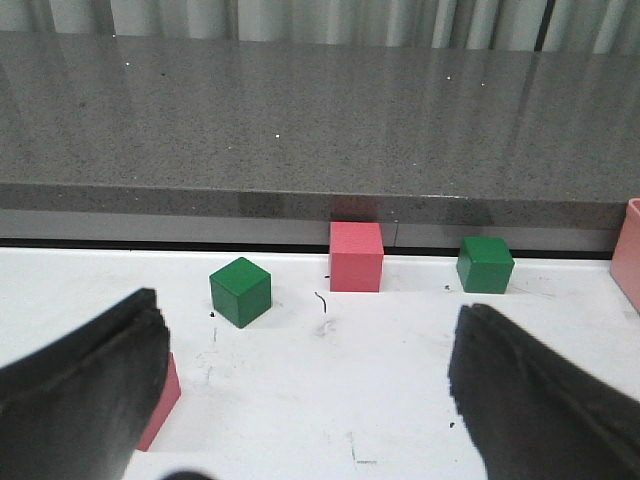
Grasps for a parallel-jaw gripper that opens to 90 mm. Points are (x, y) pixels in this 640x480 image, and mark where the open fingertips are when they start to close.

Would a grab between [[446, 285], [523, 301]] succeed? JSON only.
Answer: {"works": false, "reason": "slips"}

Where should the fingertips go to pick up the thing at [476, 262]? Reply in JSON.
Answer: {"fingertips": [[450, 268], [515, 272]]}

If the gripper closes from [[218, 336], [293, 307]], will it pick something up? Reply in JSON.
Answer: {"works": false, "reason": "slips"}

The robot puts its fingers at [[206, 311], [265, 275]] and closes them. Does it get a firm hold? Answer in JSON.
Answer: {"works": true}

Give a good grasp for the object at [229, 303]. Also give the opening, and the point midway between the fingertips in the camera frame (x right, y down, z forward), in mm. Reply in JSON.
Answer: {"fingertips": [[203, 309], [275, 283]], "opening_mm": 85, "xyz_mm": [-88, 86, 543]}

